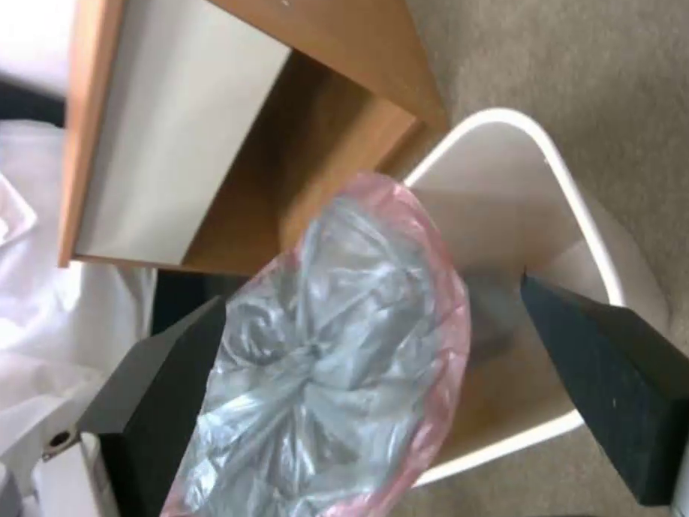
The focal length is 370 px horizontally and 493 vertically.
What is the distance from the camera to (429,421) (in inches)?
8.82

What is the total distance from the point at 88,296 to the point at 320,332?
49.3cm

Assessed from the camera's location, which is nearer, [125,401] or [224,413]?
[125,401]

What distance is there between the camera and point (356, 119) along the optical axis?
63.3 cm

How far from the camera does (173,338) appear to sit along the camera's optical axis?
95mm

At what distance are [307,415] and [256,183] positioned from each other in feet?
1.950

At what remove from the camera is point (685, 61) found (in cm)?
37.0

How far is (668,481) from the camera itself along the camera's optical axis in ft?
0.240

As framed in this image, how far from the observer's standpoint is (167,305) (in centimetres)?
65.6

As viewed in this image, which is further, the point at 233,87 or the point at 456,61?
the point at 456,61

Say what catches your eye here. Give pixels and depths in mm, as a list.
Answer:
- garbage bag (322, 363): 262 mm

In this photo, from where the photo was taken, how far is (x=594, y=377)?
8.8 cm

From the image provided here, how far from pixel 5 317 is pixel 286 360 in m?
0.501

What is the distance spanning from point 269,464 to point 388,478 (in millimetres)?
92

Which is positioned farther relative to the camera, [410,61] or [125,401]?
[410,61]

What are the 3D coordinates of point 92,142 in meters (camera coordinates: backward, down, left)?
(-0.361, -0.086, 0.250)

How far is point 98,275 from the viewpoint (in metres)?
0.591

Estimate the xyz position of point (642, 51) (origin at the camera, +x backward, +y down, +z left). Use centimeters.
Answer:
(-39.6, -17.2, -33.0)
